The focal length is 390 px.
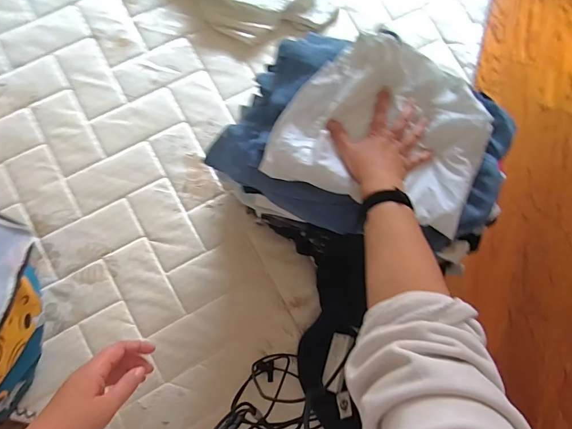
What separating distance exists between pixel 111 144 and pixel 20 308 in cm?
41.9

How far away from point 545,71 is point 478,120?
135.3 cm

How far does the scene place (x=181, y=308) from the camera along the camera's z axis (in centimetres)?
87.8

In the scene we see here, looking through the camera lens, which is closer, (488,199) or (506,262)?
(488,199)

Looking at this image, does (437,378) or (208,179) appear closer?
(437,378)

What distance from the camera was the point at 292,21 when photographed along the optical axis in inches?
40.55

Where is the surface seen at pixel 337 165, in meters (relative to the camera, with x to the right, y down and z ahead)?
(0.074, -0.070, 0.564)

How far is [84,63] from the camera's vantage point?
3.213ft

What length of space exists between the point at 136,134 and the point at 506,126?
0.781 m

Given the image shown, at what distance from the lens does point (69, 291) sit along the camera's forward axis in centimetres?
86.4

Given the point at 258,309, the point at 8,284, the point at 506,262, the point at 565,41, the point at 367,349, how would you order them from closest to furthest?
1. the point at 367,349
2. the point at 8,284
3. the point at 258,309
4. the point at 506,262
5. the point at 565,41

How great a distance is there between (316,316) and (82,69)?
2.691 feet

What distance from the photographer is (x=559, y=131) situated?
1542mm

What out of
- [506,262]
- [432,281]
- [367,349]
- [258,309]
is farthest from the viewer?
[506,262]

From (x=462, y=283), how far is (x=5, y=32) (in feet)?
5.240

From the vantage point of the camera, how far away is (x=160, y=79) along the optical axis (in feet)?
3.233

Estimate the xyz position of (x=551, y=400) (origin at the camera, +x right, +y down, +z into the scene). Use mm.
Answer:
(933, 654, 1346)

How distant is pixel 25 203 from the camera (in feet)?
2.962

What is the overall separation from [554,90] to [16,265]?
1.933 meters

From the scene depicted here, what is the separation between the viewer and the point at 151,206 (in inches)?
36.35

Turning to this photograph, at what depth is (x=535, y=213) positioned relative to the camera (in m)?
1.499

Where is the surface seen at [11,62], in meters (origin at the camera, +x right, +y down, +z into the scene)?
(-0.665, -0.367, 0.970)

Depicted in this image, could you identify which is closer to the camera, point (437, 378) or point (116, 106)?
point (437, 378)
